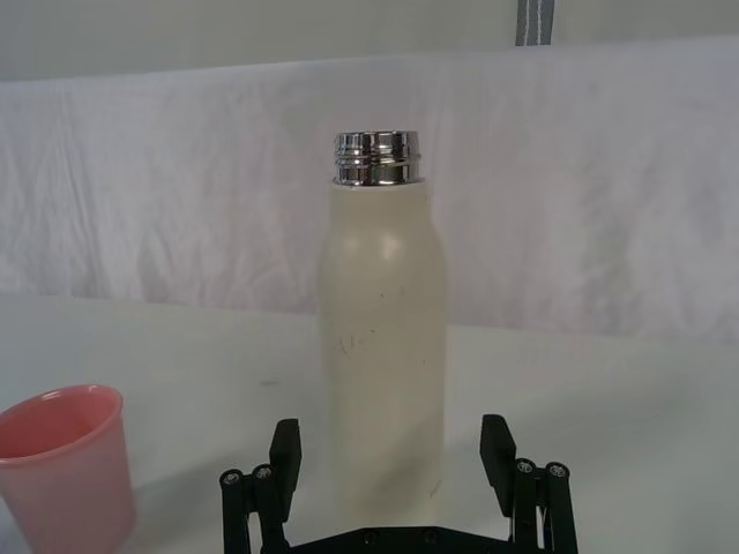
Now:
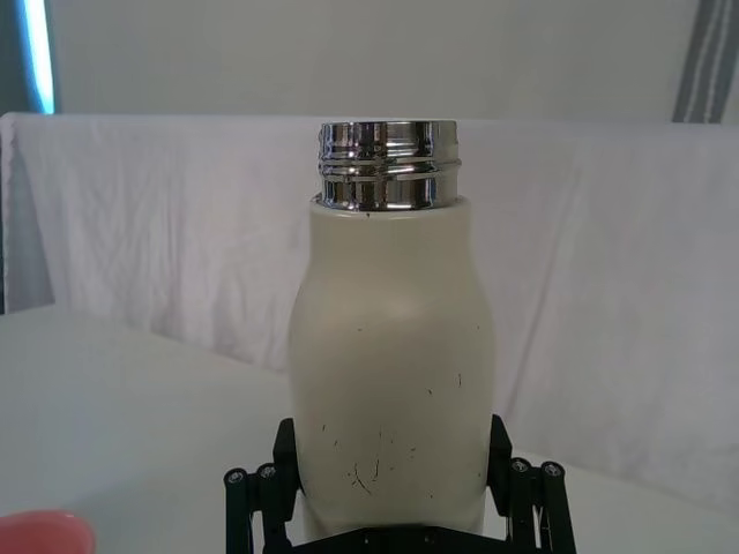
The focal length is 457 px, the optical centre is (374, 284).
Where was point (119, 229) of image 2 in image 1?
[17, 204]
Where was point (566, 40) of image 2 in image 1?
out of view
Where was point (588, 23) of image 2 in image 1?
out of view
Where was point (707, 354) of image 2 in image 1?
[552, 223]
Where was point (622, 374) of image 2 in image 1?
[497, 250]
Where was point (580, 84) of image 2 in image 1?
[439, 20]
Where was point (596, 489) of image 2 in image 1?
[487, 335]
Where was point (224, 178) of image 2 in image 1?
[126, 136]
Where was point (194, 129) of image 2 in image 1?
[84, 91]
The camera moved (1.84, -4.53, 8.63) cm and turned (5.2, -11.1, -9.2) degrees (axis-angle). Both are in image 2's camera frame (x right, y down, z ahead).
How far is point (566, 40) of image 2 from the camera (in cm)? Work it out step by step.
Same point in image 1: out of view, so can't triangulate
Estimated depth ≈ 61.2 cm
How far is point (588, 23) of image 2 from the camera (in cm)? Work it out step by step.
Same point in image 1: out of view, so can't triangulate
Estimated depth ≈ 59.6 cm
